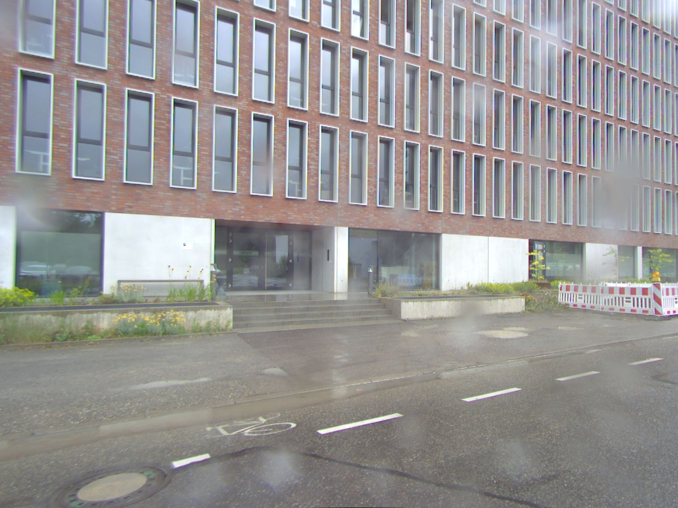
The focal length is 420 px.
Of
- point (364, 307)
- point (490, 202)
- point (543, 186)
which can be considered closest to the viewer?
point (364, 307)

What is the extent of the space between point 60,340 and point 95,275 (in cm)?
543

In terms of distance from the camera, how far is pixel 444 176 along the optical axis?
1952 cm

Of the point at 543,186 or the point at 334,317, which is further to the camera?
the point at 543,186

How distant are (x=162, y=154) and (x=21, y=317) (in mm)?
7030

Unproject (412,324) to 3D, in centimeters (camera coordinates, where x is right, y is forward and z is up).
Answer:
(237, 1315, -217)

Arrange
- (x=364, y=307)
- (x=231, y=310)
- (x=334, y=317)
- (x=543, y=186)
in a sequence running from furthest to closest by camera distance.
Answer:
1. (x=543, y=186)
2. (x=364, y=307)
3. (x=334, y=317)
4. (x=231, y=310)

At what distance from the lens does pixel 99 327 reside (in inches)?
374

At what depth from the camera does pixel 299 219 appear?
16351 mm

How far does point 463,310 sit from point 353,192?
6.87 metres

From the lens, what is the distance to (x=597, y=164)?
24780 mm

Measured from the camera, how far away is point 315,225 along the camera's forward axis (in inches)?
723

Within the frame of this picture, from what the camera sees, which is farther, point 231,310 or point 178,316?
point 231,310

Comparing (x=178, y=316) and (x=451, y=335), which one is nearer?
(x=451, y=335)

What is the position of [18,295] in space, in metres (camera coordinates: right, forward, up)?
(-7.72, 10.47, -0.96)

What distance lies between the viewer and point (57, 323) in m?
9.03

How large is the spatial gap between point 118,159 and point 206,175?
8.71ft

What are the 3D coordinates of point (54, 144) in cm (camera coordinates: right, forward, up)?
(-849, 1299, 317)

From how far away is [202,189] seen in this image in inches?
582

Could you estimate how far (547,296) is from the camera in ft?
54.2

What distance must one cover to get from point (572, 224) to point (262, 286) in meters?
18.1

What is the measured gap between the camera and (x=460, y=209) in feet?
65.4

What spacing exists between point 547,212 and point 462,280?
24.3ft
